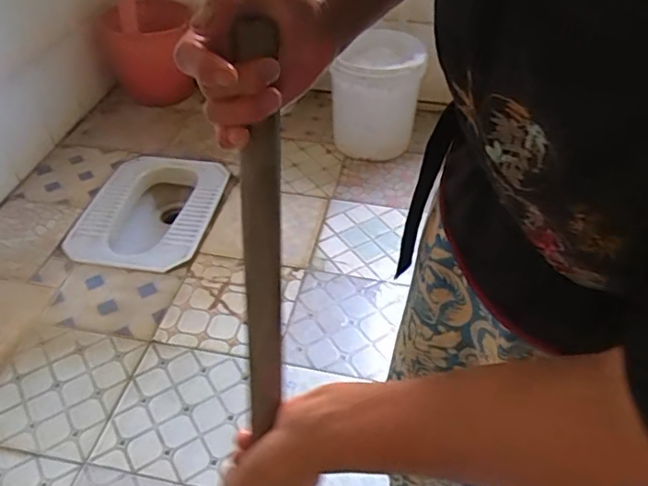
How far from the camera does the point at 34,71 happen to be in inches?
64.98

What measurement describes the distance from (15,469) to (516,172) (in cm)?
113.7

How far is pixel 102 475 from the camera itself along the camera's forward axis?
1.060m

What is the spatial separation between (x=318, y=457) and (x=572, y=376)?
16.9cm

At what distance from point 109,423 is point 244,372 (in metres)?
0.288

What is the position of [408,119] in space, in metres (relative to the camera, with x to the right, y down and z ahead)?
(0.264, -0.388, 1.759)

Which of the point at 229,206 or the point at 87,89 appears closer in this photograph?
the point at 229,206

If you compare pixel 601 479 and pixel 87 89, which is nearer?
pixel 601 479

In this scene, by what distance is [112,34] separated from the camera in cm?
179.0

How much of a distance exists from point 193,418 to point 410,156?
3.462ft

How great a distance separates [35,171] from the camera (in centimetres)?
166.1

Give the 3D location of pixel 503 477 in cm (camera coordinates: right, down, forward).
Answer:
(9.2, 12.0, 28.7)

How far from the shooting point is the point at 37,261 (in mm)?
1437

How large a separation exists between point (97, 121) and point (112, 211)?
43.1cm

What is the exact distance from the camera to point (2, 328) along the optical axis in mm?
1281

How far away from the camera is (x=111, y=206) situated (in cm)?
161.1

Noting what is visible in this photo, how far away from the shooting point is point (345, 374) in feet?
4.128

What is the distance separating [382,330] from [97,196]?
35.95 inches

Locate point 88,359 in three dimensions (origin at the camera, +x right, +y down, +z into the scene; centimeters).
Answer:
(-52.4, 25.9, 125.1)

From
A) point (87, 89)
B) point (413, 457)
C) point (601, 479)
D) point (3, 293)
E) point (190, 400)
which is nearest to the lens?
point (601, 479)

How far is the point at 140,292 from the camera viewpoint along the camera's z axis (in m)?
1.390

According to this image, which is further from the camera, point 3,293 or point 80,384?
point 3,293

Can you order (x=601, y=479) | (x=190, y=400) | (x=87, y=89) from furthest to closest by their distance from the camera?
(x=87, y=89) > (x=190, y=400) > (x=601, y=479)
